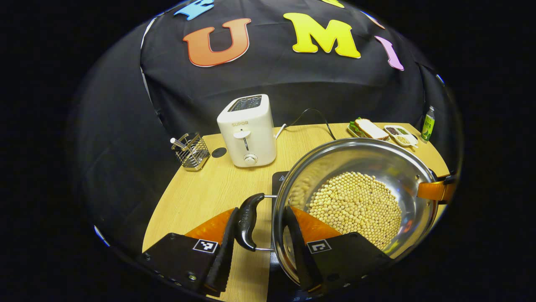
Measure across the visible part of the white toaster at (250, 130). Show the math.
Physical size ≈ 11.4 cm
Opposite edges: (223, 137), (273, 126)
Apparent size = √((273 - 223)² + (137 - 126)²) = 51 px
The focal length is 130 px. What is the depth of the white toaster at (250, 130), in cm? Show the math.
Depth = focal length × physical size / apparent size = 130 × 11.4 / 51 = 29.1 cm
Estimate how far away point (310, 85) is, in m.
0.454
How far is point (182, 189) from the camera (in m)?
0.303
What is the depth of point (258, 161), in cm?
33.0
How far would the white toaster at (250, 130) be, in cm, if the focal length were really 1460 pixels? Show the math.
Depth = focal length × physical size / apparent size = 1460 × 11.4 / 51 = 326.4 cm
